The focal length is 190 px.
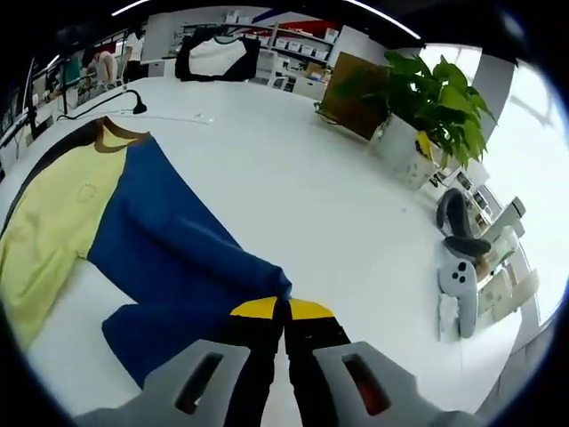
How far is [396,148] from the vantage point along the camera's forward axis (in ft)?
1.266

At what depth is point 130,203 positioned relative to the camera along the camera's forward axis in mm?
145

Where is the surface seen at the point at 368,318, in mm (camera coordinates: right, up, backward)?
(80, -98, -142)

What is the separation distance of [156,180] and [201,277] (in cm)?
13.3

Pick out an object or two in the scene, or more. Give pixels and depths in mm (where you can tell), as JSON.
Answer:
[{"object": "white hand controller", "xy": [458, 285]}, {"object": "white counter", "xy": [293, 178], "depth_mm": 255}, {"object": "T-shirt", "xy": [151, 241], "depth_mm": 132}, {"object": "potted plant", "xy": [427, 89]}]

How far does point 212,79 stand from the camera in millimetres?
659

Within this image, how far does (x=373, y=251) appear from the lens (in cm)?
20.3

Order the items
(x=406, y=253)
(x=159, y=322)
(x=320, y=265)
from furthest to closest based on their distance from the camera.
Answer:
(x=406, y=253) > (x=320, y=265) > (x=159, y=322)

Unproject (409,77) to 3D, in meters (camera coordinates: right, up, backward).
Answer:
(0.294, 0.314, -0.273)

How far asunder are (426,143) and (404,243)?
26.7cm

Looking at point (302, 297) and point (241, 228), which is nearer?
point (302, 297)

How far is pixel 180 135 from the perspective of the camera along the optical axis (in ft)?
0.864

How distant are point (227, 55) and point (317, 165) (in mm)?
895

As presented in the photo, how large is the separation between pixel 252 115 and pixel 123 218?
36.3 cm

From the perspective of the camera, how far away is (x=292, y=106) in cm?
55.4

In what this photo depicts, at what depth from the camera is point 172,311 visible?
103 mm

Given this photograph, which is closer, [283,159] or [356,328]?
[356,328]

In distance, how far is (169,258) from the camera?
129 mm
